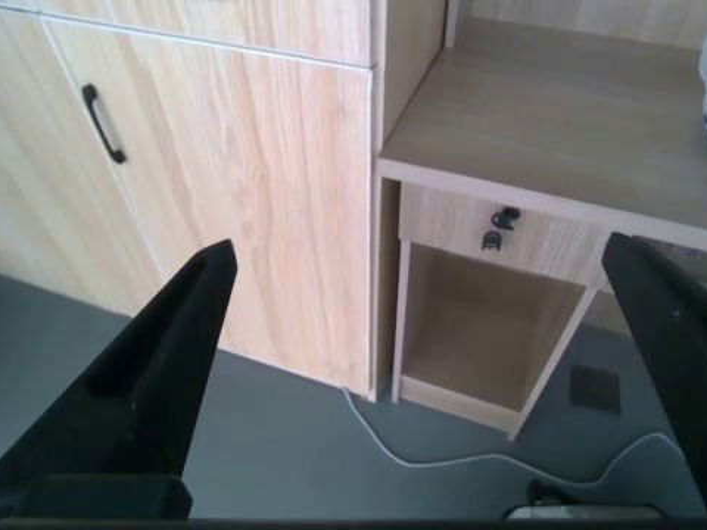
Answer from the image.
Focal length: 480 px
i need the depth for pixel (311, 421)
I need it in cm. I'd say 103.3 cm.
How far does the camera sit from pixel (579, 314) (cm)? Maybe 67.0 cm.
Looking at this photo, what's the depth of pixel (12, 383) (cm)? I'd say 110.6 cm.
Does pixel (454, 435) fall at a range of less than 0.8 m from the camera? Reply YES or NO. NO
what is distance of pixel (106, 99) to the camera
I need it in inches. It's 25.4 in away.
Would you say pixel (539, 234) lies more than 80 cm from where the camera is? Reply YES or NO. NO
